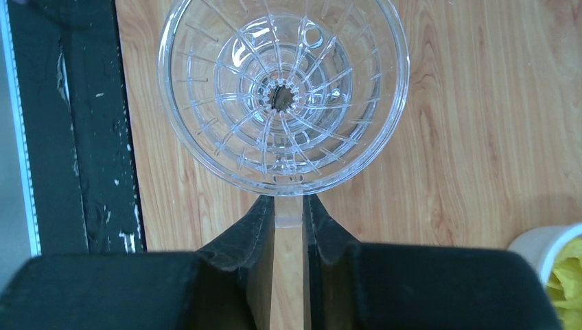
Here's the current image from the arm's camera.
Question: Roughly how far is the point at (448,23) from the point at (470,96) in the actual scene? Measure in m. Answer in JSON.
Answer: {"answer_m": 0.095}

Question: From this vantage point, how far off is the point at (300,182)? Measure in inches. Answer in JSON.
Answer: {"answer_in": 5.2}

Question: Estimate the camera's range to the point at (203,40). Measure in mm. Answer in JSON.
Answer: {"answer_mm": 132}

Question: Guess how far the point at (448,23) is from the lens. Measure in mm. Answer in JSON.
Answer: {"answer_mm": 363}

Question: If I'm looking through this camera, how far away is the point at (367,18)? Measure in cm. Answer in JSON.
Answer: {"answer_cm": 12.8}

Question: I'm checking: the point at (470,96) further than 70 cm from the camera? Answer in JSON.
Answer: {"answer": false}

